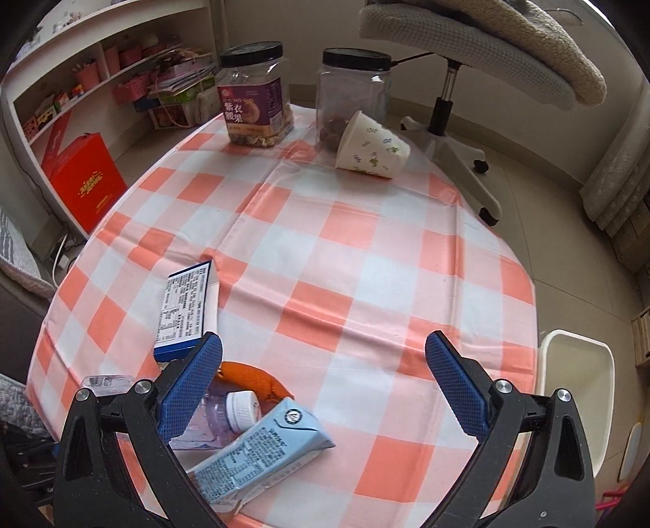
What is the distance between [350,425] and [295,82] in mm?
1345

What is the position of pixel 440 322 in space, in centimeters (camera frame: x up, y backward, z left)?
(-5.4, -21.4, -10.9)

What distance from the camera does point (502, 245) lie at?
27.2cm

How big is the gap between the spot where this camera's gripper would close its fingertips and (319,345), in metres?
0.082

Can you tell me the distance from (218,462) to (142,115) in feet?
5.186

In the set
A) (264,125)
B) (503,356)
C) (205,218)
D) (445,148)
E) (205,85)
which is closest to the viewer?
(503,356)

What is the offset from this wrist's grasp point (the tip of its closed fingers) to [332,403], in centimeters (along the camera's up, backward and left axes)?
(-7.4, -4.9, -0.5)

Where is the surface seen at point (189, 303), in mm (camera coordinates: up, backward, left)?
(-32, -192, 117)

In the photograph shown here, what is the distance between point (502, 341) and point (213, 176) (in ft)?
1.385

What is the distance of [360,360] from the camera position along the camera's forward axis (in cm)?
19.9

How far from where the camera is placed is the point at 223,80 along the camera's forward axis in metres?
0.264

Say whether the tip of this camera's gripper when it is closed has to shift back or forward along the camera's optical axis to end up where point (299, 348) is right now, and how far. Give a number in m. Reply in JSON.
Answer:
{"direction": "forward", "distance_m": 0.074}

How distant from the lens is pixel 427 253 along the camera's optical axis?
0.257 m

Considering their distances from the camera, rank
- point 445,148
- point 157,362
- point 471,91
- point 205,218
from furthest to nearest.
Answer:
point 471,91
point 445,148
point 205,218
point 157,362

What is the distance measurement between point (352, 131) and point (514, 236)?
68.1 cm

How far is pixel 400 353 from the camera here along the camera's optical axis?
7.89 inches

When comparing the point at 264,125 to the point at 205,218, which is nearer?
the point at 205,218

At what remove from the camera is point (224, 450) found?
0.118 metres

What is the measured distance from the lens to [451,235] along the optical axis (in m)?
0.268

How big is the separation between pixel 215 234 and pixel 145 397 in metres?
0.232

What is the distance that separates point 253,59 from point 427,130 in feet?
1.848

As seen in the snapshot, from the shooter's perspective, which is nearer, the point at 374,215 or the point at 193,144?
the point at 374,215

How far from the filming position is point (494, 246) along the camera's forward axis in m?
0.265

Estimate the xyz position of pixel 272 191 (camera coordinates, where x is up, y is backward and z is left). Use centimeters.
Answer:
(9.3, -30.2, 6.7)

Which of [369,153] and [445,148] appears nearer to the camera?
[369,153]

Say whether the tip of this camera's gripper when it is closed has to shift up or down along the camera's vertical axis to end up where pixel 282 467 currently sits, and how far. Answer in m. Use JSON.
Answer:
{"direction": "down", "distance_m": 0.082}

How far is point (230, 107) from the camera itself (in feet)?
1.005
